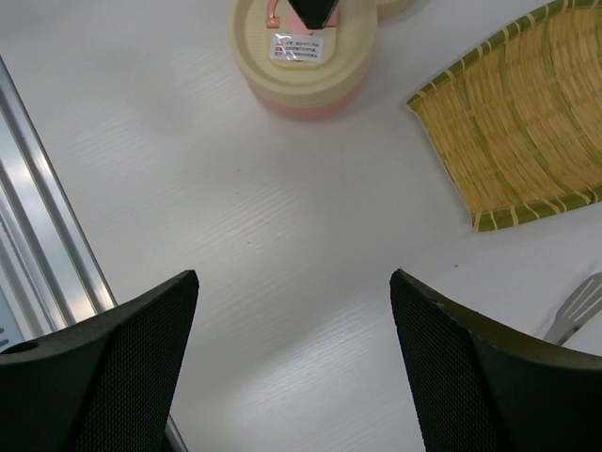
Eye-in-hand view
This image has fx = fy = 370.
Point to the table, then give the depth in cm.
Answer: 283,236, 33.6 centimetres
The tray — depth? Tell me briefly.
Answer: About 32.6 centimetres from the camera.
